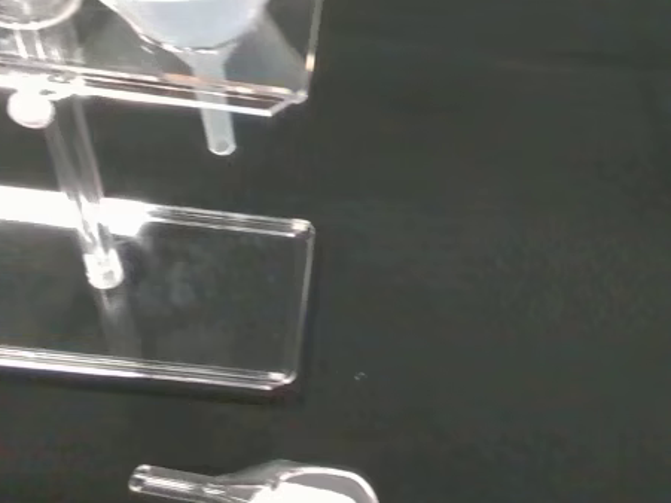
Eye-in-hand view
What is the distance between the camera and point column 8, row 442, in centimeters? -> 41.6 centimeters
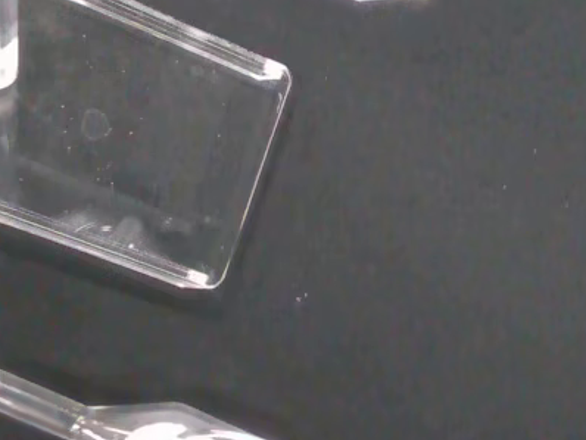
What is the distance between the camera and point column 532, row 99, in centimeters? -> 39.2 centimeters
